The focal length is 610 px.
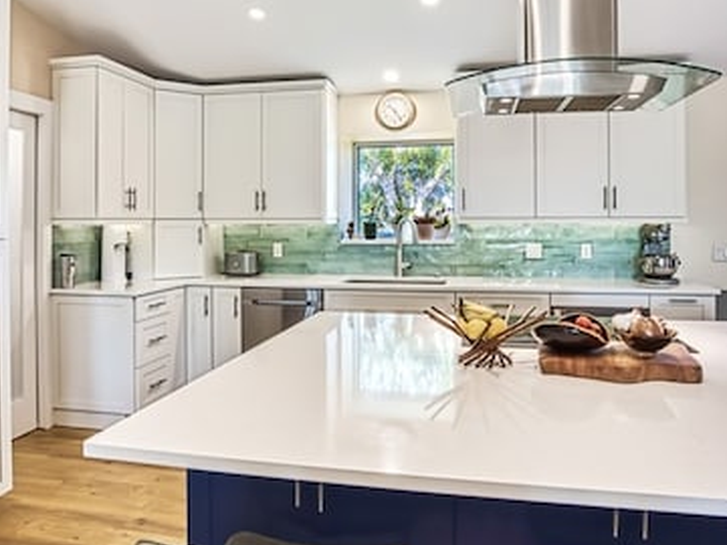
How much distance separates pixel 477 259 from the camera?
14.8ft

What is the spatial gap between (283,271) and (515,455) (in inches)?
150

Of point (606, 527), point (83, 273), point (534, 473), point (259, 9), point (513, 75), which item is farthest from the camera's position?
point (83, 273)

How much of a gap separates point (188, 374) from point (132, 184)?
1.39 metres

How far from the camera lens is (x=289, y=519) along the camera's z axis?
152 cm

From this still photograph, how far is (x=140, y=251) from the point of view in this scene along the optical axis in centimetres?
441

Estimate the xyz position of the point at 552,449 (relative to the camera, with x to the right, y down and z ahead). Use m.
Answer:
(0.37, 0.34, 1.21)

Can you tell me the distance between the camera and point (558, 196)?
404 centimetres

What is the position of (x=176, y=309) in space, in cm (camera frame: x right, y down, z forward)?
(-130, 24, 434)

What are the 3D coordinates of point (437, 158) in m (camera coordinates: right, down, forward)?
(0.58, -0.89, 4.63)

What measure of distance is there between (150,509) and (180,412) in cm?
177

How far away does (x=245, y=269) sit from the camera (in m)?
4.74

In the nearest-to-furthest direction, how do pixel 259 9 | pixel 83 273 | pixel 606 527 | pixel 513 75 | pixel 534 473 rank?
pixel 534 473 < pixel 606 527 < pixel 513 75 < pixel 259 9 < pixel 83 273

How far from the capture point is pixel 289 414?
4.71ft

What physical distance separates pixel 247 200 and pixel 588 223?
2.47 meters

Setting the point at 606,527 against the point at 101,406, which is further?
the point at 101,406

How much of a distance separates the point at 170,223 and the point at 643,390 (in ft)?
11.9

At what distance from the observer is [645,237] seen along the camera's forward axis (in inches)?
164

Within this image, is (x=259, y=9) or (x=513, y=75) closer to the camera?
(x=513, y=75)

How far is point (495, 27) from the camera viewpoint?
3584 mm

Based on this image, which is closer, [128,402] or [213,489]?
[213,489]

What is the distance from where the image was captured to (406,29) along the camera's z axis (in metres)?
3.66

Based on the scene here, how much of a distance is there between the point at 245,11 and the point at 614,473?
11.2 ft
